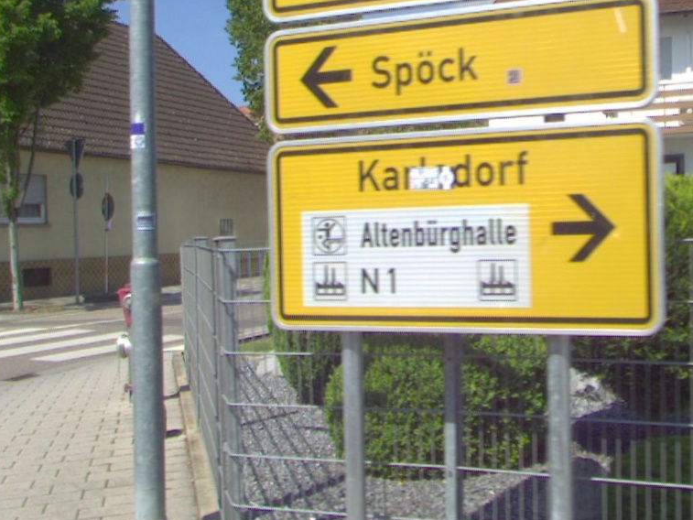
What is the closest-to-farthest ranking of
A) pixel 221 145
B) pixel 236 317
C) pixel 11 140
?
pixel 236 317 < pixel 11 140 < pixel 221 145

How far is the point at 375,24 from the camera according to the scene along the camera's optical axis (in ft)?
11.1

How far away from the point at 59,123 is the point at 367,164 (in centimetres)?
2428

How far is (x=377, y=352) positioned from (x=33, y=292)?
73.2 feet

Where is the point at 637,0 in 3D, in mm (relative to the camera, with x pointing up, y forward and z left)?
(842, 2936, -982)

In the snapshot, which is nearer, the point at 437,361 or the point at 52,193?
the point at 437,361

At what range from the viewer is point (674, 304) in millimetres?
2730

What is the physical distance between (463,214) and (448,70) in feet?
1.50

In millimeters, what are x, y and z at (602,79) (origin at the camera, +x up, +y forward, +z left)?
(526, 2649, -778)

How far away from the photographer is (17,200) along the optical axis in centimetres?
2066

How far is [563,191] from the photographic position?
2726 millimetres

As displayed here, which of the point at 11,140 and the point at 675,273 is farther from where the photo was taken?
the point at 11,140

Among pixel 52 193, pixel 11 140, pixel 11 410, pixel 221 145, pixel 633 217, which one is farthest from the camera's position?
pixel 221 145

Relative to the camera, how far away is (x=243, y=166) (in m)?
32.6

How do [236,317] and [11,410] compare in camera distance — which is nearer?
[236,317]

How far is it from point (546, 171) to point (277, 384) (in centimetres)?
573

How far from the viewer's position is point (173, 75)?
109ft

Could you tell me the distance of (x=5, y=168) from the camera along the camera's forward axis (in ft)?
68.3

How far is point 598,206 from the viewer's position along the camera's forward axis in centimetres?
268

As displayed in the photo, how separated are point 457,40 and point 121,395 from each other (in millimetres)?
6389

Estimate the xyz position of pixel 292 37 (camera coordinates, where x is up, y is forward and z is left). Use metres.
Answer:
(0.77, 3.24, 0.19)

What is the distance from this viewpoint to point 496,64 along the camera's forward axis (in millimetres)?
2813

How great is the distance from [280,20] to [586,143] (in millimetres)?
1330
